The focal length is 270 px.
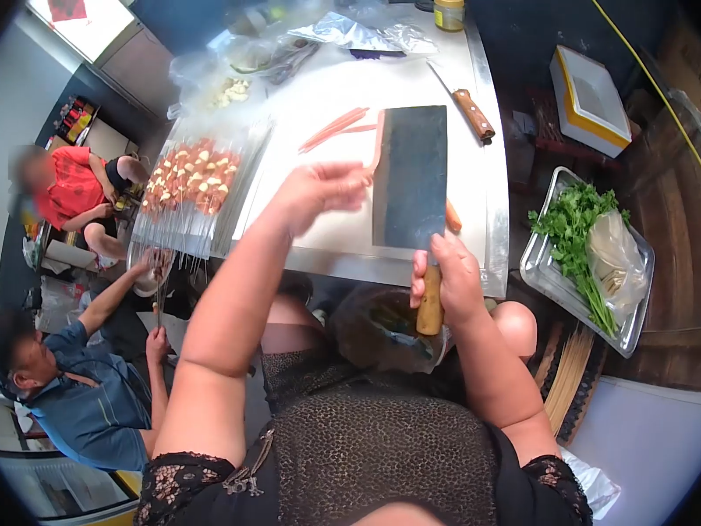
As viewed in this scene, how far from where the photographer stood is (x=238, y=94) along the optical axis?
0.564m

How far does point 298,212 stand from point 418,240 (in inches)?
5.75

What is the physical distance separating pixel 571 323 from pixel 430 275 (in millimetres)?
545

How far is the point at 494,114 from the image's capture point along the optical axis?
390 mm

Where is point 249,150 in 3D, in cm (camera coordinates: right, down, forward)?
(-20.7, -22.9, 49.3)

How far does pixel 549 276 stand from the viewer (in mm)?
496

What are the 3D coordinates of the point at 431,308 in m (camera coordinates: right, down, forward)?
(0.094, 0.054, 0.301)

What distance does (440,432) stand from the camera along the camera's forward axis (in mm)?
230

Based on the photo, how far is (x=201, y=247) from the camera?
46.9 centimetres

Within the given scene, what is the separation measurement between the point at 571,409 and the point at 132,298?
143.5cm

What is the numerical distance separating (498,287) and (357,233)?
22.4 centimetres

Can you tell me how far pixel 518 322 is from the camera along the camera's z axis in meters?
0.343

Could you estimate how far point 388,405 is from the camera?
10.74 inches

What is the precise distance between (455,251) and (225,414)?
31.1cm

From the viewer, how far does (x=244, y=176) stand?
48.5cm

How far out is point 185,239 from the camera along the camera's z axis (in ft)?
1.593

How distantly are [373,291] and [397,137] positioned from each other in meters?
0.414

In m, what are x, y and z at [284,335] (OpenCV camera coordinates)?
(-0.123, 0.136, 0.480)
